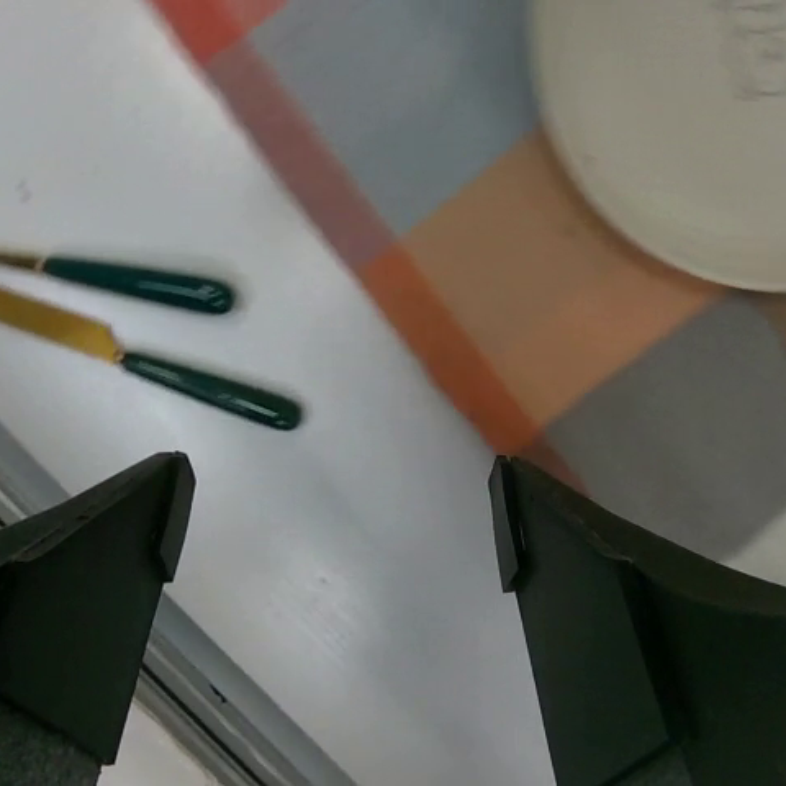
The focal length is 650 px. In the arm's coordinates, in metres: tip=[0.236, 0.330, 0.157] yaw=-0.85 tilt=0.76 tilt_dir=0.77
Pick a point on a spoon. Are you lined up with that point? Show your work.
Spoon: pixel (38, 262)
Going straight down, the gripper lands at: (365, 396)
Gap right in the image ≈ -0.141 m
Gap up in the image ≈ 0.059 m
Image right, in the arm's axes = (cos(yaw), sin(yaw)) = (cos(-0.85), sin(-0.85)) = (0.660, -0.751)
Image up, in the arm's axes = (-sin(yaw), cos(yaw)) = (0.751, 0.660)
Move = gap right × image right + gap up × image up = -0.141 × (0.660, -0.751) + 0.059 × (0.751, 0.660) = (-0.049, 0.145) m
Goal = tip + move = (0.236, 0.330) + (-0.049, 0.145) = (0.187, 0.475) m
Distance to move = √((-0.049)² + 0.145²) = 0.153 m
Lined up (within 0.02 m)? 0.153 ≥ 0.02, so no
